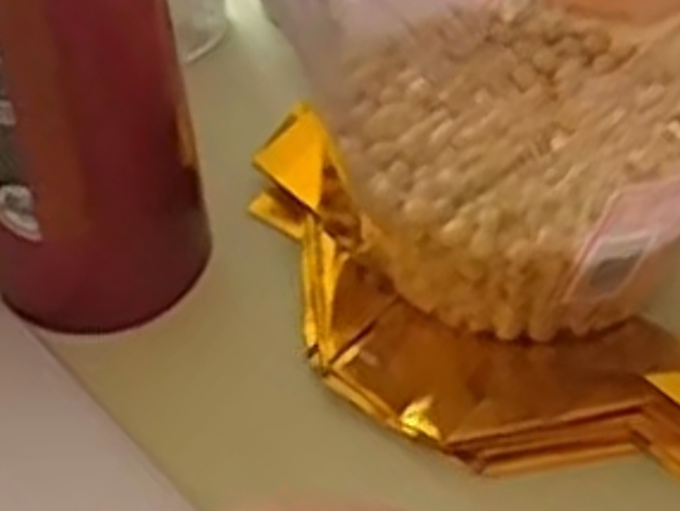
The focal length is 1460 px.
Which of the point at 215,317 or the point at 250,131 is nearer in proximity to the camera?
the point at 215,317

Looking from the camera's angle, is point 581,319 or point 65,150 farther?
point 581,319

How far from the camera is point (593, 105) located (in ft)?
1.460

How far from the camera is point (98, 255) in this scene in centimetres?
42.1

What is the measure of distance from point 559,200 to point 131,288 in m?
0.132

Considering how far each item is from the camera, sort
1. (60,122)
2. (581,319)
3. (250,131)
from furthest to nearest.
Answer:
(250,131)
(581,319)
(60,122)

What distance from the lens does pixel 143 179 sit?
435 millimetres

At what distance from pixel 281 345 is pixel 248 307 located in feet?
0.072

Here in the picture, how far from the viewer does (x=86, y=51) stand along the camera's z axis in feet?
1.254

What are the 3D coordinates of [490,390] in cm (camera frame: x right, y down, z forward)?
(4.6, 4.2, 44.9)

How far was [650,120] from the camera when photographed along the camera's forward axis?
0.440 meters

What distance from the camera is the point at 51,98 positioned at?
37.9cm

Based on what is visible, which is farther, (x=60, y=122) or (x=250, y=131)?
(x=250, y=131)

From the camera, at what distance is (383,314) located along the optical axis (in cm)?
46.0

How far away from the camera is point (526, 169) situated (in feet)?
1.354

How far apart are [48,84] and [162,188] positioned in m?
0.079

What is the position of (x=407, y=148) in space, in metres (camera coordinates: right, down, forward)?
(0.020, -0.032, 0.430)

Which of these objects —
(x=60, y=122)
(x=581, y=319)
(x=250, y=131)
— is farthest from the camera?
(x=250, y=131)

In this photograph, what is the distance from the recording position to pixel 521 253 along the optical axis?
40.0cm

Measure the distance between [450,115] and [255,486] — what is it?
0.119 m

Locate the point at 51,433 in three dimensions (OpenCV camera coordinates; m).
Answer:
(-0.082, 0.050, 0.435)

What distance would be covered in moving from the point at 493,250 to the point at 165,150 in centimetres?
10.5

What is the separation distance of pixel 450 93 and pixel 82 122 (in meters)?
0.109
